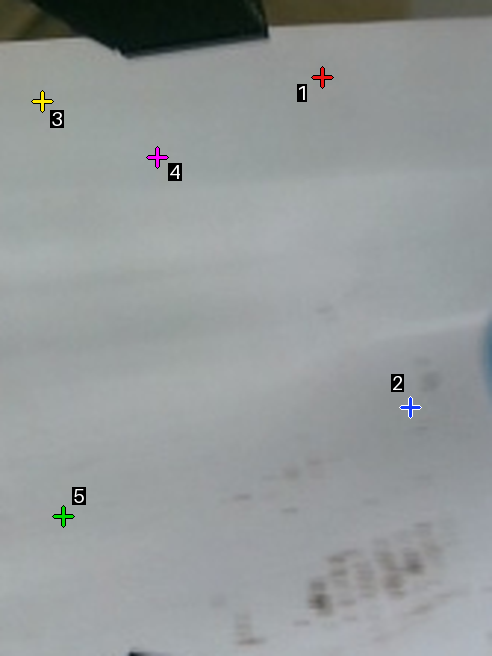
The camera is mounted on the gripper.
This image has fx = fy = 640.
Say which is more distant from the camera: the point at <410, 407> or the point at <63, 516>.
point at <410, 407>

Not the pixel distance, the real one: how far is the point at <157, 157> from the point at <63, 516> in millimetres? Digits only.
139

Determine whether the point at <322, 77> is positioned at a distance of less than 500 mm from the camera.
Yep.

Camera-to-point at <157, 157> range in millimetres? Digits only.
248

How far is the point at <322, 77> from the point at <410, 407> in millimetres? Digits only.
149

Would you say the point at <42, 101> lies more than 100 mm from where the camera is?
Yep.

